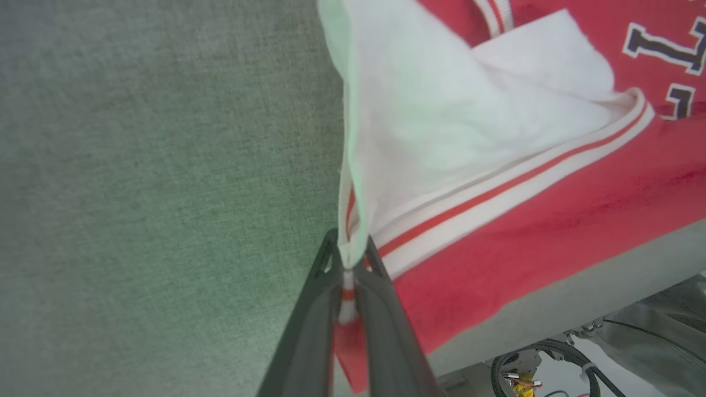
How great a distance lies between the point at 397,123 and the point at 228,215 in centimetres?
7.7

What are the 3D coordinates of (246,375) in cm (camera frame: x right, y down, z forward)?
(-5.5, 9.7, 14.2)

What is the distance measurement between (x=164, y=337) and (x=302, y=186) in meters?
0.10

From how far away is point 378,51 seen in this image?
0.09m

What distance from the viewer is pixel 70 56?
8.1 centimetres

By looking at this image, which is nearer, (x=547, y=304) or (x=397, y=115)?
(x=397, y=115)

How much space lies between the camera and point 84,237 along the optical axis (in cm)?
10.1

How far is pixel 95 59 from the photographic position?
82mm

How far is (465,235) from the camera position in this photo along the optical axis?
5.08 inches

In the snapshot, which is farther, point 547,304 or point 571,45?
point 547,304

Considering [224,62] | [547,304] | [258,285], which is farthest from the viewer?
[547,304]

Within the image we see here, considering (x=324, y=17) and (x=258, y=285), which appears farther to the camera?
(x=258, y=285)

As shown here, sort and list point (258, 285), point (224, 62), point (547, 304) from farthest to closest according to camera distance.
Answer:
point (547, 304) → point (258, 285) → point (224, 62)

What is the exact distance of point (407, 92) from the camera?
97 mm

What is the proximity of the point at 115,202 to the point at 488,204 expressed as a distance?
0.15m

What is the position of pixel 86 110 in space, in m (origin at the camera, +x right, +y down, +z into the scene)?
(-0.087, -0.027, 0.087)

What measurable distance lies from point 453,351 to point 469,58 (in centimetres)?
17.5

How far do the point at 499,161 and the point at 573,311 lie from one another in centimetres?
15.6

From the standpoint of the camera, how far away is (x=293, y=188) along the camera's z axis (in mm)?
115

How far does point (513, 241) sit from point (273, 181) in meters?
0.12

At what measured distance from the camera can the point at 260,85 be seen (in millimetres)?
96

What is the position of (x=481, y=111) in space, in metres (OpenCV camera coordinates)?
(0.050, -0.031, 0.104)

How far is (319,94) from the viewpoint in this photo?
3.99 inches
